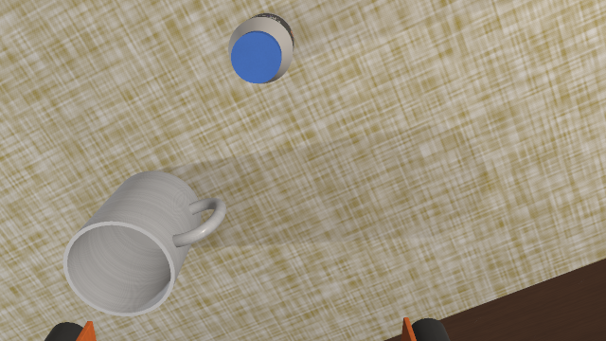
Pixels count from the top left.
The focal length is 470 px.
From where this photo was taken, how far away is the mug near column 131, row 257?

About 42.5 cm

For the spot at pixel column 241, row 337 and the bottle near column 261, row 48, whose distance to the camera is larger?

The spot at pixel column 241, row 337

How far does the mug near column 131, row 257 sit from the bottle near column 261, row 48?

About 24.8 cm

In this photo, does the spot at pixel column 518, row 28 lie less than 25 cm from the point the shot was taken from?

No

